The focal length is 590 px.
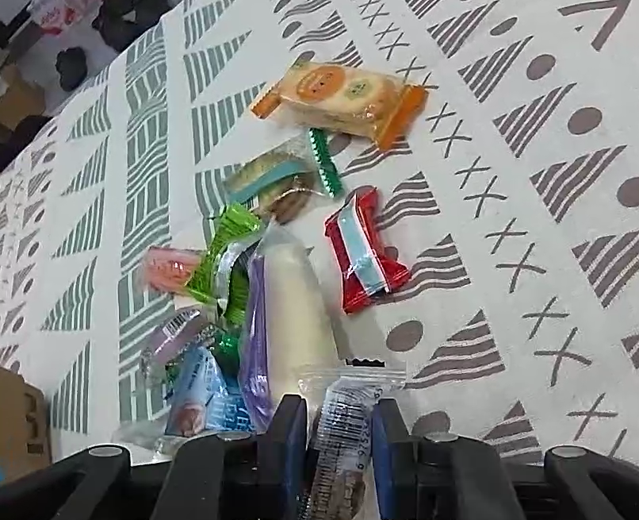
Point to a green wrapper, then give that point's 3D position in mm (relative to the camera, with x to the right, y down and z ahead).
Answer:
(229, 253), at (-47, -3, 305)

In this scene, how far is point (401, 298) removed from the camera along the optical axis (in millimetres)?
264

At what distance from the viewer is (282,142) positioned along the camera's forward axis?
0.36 metres

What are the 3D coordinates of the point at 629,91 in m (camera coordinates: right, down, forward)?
(0.143, -0.079, 0.240)

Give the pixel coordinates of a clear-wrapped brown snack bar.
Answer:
(332, 491)

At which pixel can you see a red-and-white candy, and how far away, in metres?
(364, 253), 0.271 metres

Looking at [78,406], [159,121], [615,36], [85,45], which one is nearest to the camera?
[615,36]

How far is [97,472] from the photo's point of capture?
8.2cm

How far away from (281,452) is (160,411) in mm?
239

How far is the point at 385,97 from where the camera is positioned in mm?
309

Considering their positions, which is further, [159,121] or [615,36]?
[159,121]

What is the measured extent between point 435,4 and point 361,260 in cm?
18.5

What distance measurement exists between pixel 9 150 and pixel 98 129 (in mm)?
1209

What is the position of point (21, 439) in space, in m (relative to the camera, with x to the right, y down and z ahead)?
(-0.191, 0.114, 0.333)

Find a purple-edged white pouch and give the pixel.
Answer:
(292, 317)

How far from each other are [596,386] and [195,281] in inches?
8.36

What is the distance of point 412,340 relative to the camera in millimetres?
250

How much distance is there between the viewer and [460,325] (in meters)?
0.24

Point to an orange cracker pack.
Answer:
(340, 98)

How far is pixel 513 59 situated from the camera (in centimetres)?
28.9

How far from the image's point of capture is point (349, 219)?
28.5 cm

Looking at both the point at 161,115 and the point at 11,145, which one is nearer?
the point at 161,115
